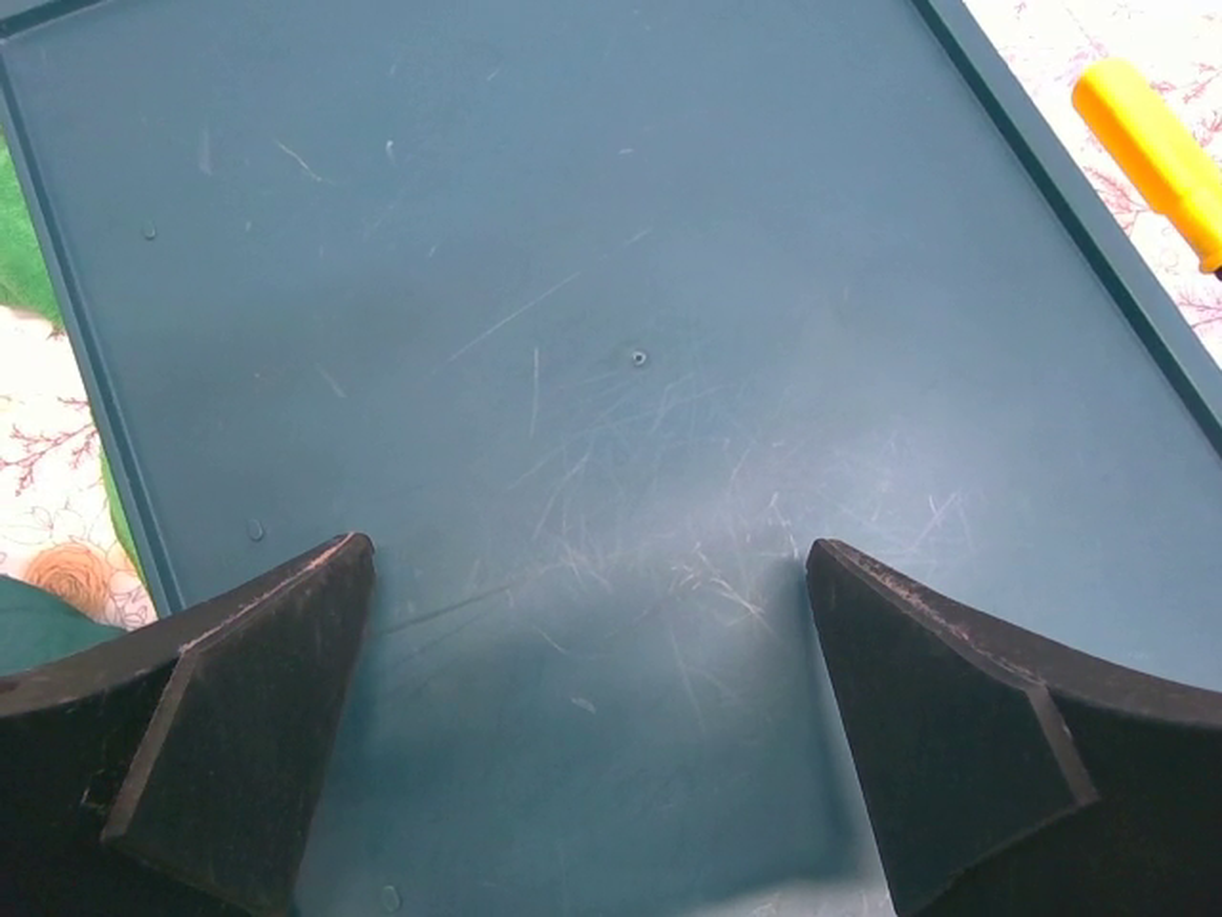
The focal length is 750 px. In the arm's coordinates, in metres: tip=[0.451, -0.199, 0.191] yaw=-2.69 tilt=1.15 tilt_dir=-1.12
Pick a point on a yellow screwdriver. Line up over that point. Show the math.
Yellow screwdriver: at (1135, 125)
Where the gripper would land: (589, 563)
Gap right in the image ≈ 0.182 m
Gap up in the image ≈ 0.154 m
Image right, in the arm's axes = (cos(yaw), sin(yaw)) = (cos(-2.69), sin(-2.69)) = (-0.900, -0.436)
Image up, in the arm's axes = (-sin(yaw), cos(yaw)) = (0.436, -0.900)
Move = gap right × image right + gap up × image up = 0.182 × (-0.900, -0.436) + 0.154 × (0.436, -0.900) = (-0.097, -0.218) m
New position = tip + move = (0.451, -0.199) + (-0.097, -0.218) = (0.354, -0.417) m
Length of the move = √((-0.097)² + (-0.218)²) = 0.239 m
Already lined up (within 0.02 m)? 0.239 ≥ 0.02, so no
